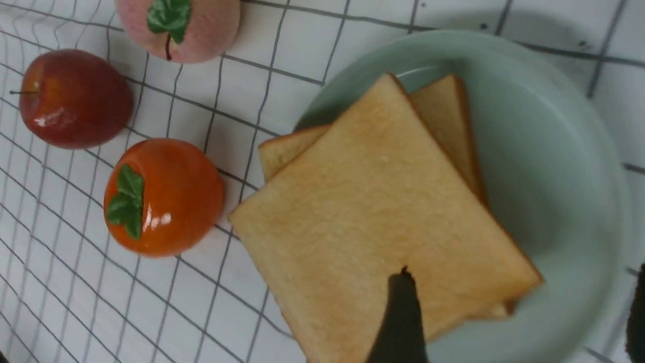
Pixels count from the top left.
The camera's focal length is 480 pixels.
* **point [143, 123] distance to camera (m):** 0.421
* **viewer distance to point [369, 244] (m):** 0.225
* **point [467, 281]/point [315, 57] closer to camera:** point [467, 281]
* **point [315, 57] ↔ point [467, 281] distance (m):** 0.170
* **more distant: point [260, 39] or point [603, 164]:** point [260, 39]
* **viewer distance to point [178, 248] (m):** 0.330
